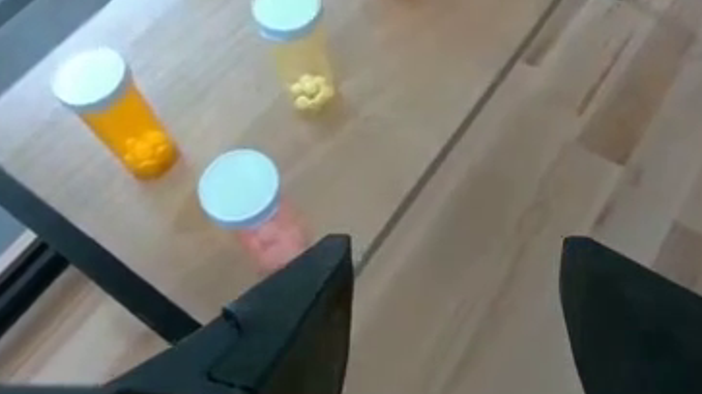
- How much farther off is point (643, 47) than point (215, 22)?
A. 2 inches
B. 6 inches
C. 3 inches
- B. 6 inches
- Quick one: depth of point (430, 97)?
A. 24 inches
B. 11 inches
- B. 11 inches
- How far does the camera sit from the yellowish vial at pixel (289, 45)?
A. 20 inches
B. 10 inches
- B. 10 inches
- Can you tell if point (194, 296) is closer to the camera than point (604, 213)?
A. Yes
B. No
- A. Yes
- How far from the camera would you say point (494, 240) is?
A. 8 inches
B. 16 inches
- B. 16 inches
